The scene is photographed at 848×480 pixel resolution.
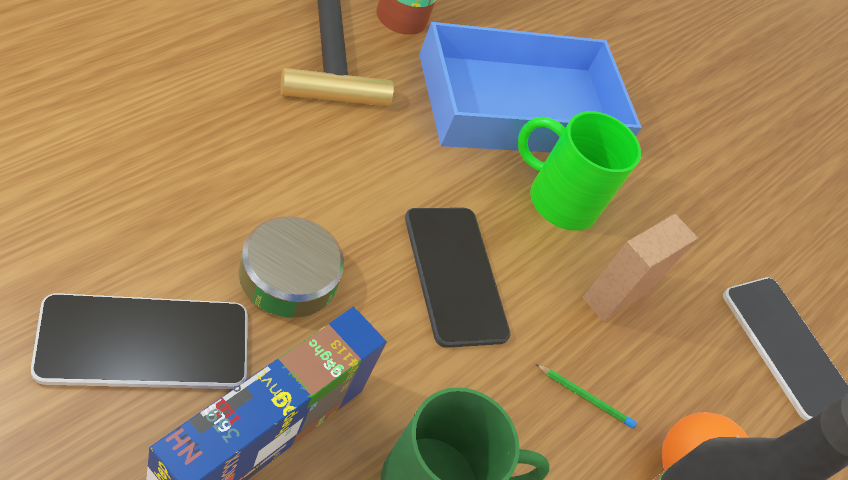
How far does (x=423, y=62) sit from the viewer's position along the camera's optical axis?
0.956 meters

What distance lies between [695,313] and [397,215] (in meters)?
0.308

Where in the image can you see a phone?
(456, 277)

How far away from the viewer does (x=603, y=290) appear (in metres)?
0.808

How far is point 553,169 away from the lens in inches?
33.35

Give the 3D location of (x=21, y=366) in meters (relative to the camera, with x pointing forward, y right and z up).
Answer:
(0.648, -0.296, -0.093)

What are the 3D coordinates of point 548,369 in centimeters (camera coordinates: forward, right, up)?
(76.9, 10.9, -11.3)

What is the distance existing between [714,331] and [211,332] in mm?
479

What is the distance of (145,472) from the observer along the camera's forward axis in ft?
2.062

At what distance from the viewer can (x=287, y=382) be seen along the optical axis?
1.983 feet

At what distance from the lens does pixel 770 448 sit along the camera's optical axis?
1.622 ft

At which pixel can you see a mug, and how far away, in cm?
(574, 177), 82.7 cm

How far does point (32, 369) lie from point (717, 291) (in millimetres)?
634

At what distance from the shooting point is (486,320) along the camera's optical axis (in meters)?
0.778

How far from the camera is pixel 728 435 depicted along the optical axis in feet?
2.313

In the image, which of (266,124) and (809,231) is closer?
(266,124)

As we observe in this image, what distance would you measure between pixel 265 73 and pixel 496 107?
248mm

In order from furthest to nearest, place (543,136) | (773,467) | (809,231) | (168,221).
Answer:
(809,231) > (543,136) > (168,221) > (773,467)

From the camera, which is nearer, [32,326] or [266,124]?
[32,326]
